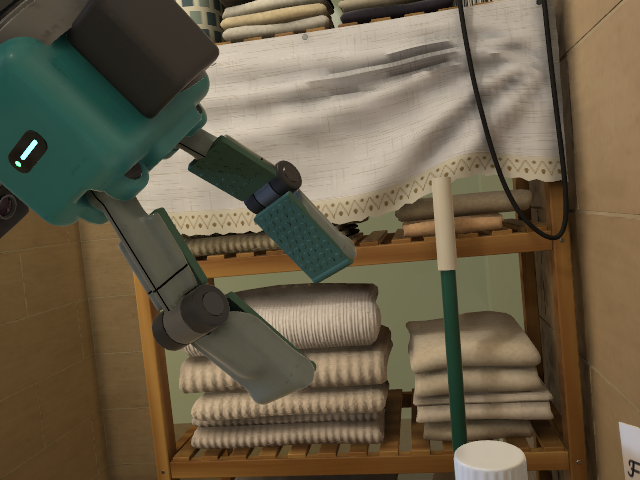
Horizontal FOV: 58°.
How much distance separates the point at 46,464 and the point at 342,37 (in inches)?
62.83

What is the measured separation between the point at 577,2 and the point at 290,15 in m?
0.358

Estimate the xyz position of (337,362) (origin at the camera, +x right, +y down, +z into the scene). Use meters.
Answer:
(0.025, 0.174, 0.823)

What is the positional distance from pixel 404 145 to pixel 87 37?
23.67 inches

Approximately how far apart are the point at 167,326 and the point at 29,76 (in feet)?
0.285

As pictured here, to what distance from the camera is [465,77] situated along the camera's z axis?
2.434 ft

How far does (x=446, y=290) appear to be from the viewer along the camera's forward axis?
0.718 metres

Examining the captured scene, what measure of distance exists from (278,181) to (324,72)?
0.557 meters

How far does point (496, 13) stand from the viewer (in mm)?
734

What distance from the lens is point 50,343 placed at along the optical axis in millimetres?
1803

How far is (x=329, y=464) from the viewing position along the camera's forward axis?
821 mm

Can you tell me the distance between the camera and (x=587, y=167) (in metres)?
0.687

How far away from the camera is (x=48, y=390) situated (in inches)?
69.82

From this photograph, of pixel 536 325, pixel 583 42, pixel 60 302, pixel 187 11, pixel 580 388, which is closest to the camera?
pixel 583 42

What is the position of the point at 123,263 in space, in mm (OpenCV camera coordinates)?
(-678, 81, 1995)

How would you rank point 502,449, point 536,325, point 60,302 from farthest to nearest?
point 60,302
point 536,325
point 502,449

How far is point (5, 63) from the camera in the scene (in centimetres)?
16.4

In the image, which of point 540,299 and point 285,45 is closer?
point 285,45

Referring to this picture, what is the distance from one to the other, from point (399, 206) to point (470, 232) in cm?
10.1

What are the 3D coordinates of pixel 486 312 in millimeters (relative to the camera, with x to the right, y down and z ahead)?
(278, 121, 964)

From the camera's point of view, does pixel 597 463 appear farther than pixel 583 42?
Yes

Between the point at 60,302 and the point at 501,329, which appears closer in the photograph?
the point at 501,329

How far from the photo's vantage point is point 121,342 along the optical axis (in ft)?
6.623
